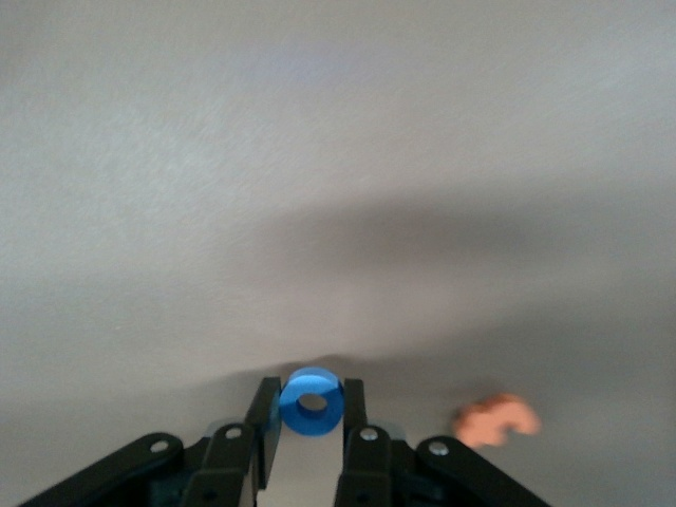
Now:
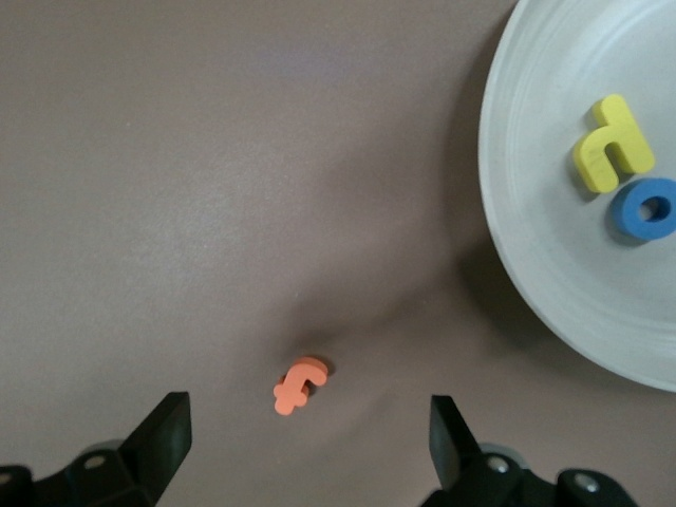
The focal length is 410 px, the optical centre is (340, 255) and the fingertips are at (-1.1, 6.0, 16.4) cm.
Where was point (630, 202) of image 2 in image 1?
out of view
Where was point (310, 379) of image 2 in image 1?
[512, 420]
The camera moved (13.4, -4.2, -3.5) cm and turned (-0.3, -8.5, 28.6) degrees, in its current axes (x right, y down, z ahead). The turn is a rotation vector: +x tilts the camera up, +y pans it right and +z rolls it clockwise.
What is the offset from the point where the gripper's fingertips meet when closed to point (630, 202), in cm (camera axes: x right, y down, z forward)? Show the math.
Match in image 1: out of view, so can't triangulate
Estimated depth ~ 16.4 cm
Right of the camera = (x - centre x) * depth / focal length = (630 - 340) * 16.4 / 410 = 11.6 cm
Down from the camera = (y - centre y) * depth / focal length = (202 - 255) * 16.4 / 410 = -2.1 cm
Offset = (right, down, depth) - fingertips = (11.6, -2.1, 16.4) - (-1.1, 6.0, 16.4) = (12.7, -8.1, 0.0) cm
Between the fingers? no
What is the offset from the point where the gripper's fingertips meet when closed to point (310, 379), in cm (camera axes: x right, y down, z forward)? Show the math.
Match in image 1: (512, 420)
Lens distortion: small
Without the rotation = (512, 420) rotated by (0.3, 8.5, -28.6) degrees = (651, 305)
Shift in x = 651 - 310 = 341 px
Pixels from centre = 651 - 340 = 311 px
Depth = (focal length * move right - pixels from centre * move ahead) / shift = (410 * 13.4 - 311 * (-3.5)) / 341 = (5494 - (-1088.5)) / 341 = 6582.5 / 341 = 19.3 cm
Right of the camera = (x - centre x) * depth / focal length = (310 - 340) * 19.3 / 410 = -1.4 cm
Down from the camera = (y - centre y) * depth / focal length = (379 - 255) * 19.3 / 410 = 5.8 cm
Offset = (right, down, depth) - fingertips = (-1.4, 5.8, 19.3) - (-1.1, 6.0, 16.4) = (-0.3, -0.2, 2.9) cm
Between the fingers? no
